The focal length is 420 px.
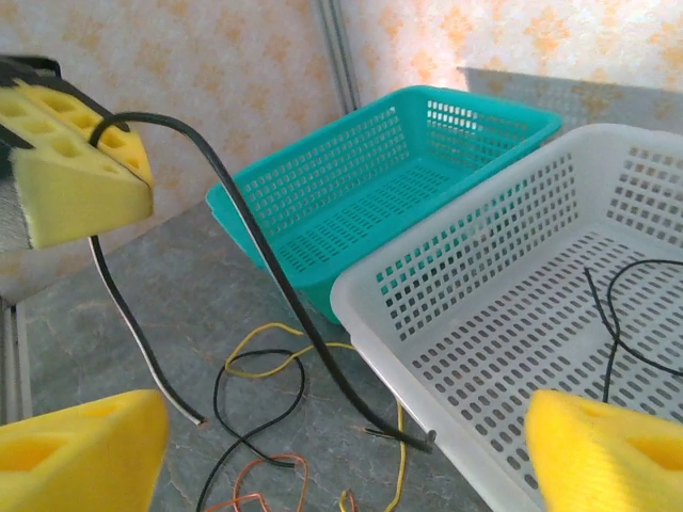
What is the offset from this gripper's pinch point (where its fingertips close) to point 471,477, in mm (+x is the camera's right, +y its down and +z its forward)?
(64, 80, 119)

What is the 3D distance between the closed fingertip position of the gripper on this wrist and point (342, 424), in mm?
292

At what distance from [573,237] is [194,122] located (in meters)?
0.626

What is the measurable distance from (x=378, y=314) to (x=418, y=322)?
0.176ft

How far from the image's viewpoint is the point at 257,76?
0.764 metres

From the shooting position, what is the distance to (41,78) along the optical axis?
0.533 feet

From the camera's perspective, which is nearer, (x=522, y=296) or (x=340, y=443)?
(x=340, y=443)

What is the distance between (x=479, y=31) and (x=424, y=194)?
237 millimetres

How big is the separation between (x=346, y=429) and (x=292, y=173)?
1.099ft

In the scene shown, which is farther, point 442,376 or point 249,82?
point 249,82

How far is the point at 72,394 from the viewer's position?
0.463 metres

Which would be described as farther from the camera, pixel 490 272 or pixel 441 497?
pixel 490 272

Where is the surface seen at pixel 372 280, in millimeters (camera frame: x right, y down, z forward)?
(23, 23, 350)

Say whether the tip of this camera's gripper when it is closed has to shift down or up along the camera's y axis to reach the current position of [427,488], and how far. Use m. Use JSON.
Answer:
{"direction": "down", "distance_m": 0.141}

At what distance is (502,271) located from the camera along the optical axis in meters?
0.423

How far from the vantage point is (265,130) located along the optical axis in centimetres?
81.9

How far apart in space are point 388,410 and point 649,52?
0.444 m

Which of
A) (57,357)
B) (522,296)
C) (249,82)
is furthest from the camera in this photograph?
(249,82)

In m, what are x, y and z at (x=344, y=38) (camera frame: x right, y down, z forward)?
(-0.003, -0.412, 0.800)

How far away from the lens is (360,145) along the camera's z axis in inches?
23.46

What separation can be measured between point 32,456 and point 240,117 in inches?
30.61

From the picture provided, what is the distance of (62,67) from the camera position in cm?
59.7

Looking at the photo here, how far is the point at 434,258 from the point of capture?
37.8 cm

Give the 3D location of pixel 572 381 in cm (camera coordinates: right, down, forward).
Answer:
(18.3, 10.4, 33.4)

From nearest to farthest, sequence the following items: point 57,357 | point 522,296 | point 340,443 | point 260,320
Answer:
point 340,443 < point 522,296 < point 260,320 < point 57,357

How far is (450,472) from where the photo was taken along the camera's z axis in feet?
1.028

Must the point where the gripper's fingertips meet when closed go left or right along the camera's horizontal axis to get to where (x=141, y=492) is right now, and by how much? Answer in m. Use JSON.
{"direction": "left", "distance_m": 0.041}
